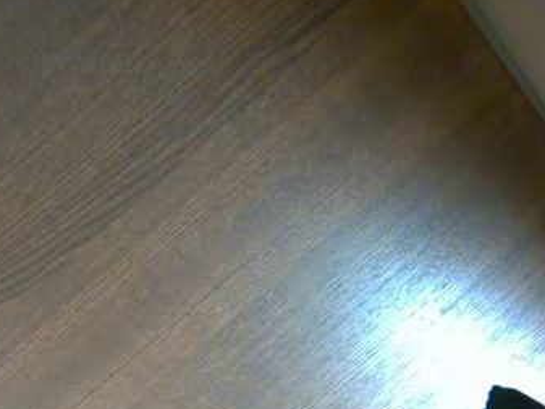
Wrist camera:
Check whether the distance from the camera to the spot at (117, 105) is below 19 centimeters. Yes or no?
no

Calculate the distance from the spot at (101, 109) to the spot at (495, 328). Roughly is fine.
Best guess: 31 centimeters.

How far into the scene is the spot at (495, 328), counting from the camera? Roughly is fine.
39 centimeters.

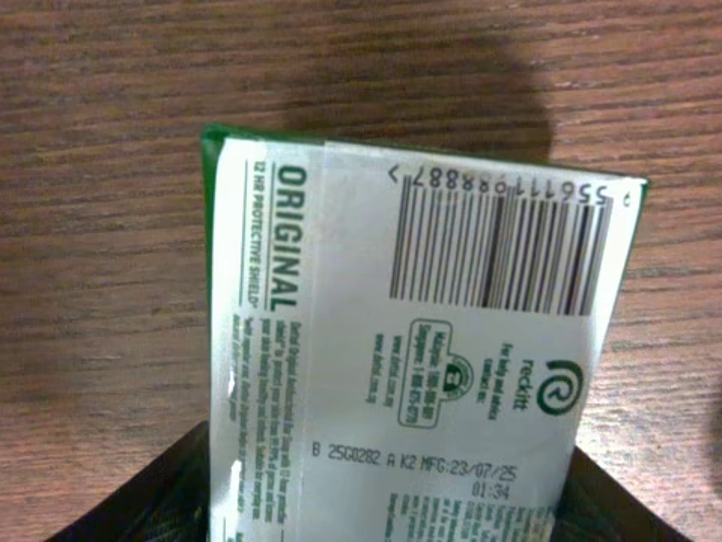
Check whether the distance from the camera to the spot at (187, 95) is below 10 centimeters. Yes or no?
yes

Calculate the distance from the spot at (36, 446) to the spot at (193, 491). Roughly is fine.
Best guess: 5 centimeters.

How far into the scene is the spot at (36, 446), counting from the camera? Roughly is fine.
10 centimeters.

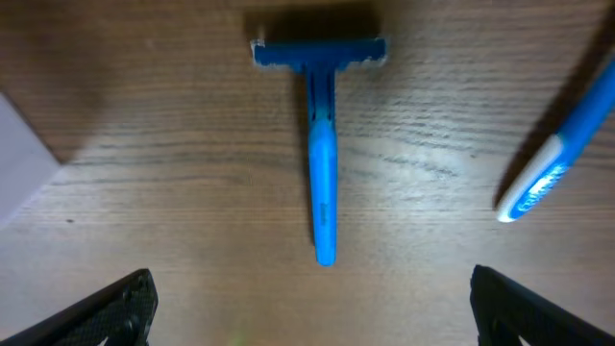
Check whether the distance from the camera to the spot at (470, 221) is below 7 centimeters. Yes or no?
no

Calculate the distance from the spot at (321, 209) to the spot at (322, 158). Roughly is fine.
Best guess: 3 centimeters.

How far into the scene is the spot at (322, 158), counting from the camera? Roughly is fine.
11 centimeters.

